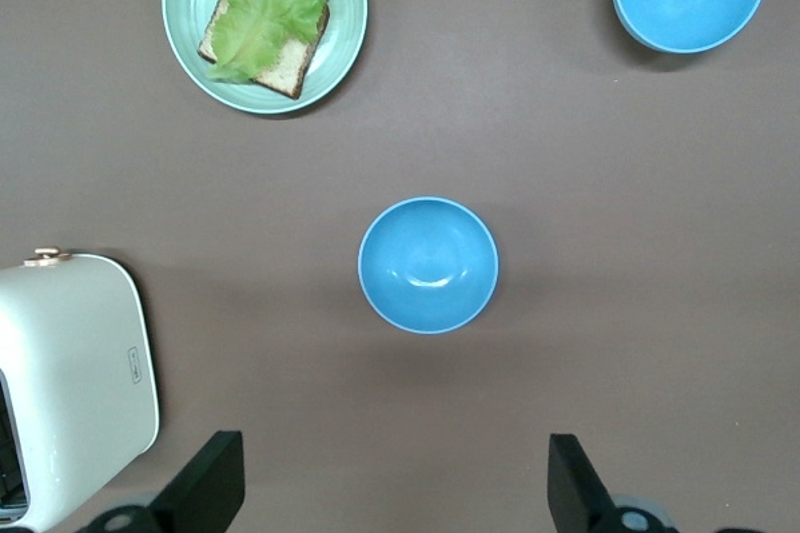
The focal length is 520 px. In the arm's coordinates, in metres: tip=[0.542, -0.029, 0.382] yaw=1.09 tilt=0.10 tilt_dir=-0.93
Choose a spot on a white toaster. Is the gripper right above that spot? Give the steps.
White toaster: pixel (78, 416)
Going straight down, the gripper lands at: (437, 244)
Offset right in the picture ≈ -0.318 m
Offset up in the picture ≈ -0.128 m
Picture right, in the arm's axes = (cos(yaw), sin(yaw)) = (cos(1.09), sin(1.09)) = (0.462, 0.887)
Picture up, in the arm's axes = (-sin(yaw), cos(yaw)) = (-0.887, 0.462)
Move = offset right · picture right + offset up · picture up = -0.318 · (0.462, 0.887) + (-0.128) · (-0.887, 0.462) = (-0.033, -0.341) m
New position = tip + move = (0.542, -0.029) + (-0.033, -0.341) = (0.509, -0.370) m
Distance to move = √((-0.033)² + (-0.341)²) = 0.343 m
Lined up (within 0.02 m)? 0.343 ≥ 0.02, so no
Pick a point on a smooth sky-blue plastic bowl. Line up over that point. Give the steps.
Smooth sky-blue plastic bowl: pixel (429, 255)
Going straight down, the gripper lands at: (437, 244)
Offset right in the picture ≈ -0.007 m
Offset up in the picture ≈ -0.012 m
Picture right, in the arm's axes = (cos(yaw), sin(yaw)) = (cos(1.09), sin(1.09)) = (0.462, 0.887)
Picture up, in the arm's axes = (-sin(yaw), cos(yaw)) = (-0.887, 0.462)
Move = offset right · picture right + offset up · picture up = -0.007 · (0.462, 0.887) + (-0.012) · (-0.887, 0.462) = (0.007, -0.012) m
New position = tip + move = (0.542, -0.029) + (0.007, -0.012) = (0.549, -0.041) m
Distance to move = √(0.007² + (-0.012)²) = 0.014 m
Already lined up (within 0.02 m)? 0.014 < 0.02, so yes
